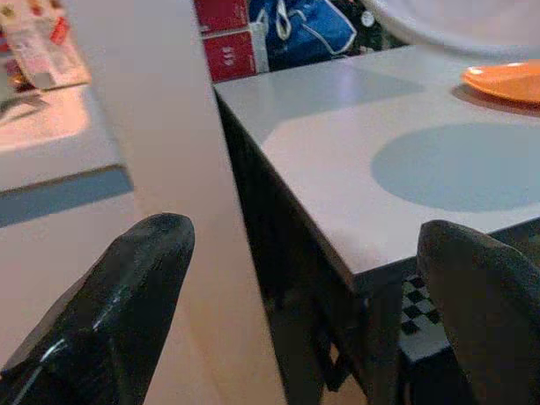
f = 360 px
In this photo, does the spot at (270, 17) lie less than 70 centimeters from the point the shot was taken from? No
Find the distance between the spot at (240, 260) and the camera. About 37.6 centimeters
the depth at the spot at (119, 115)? About 27.2 centimeters
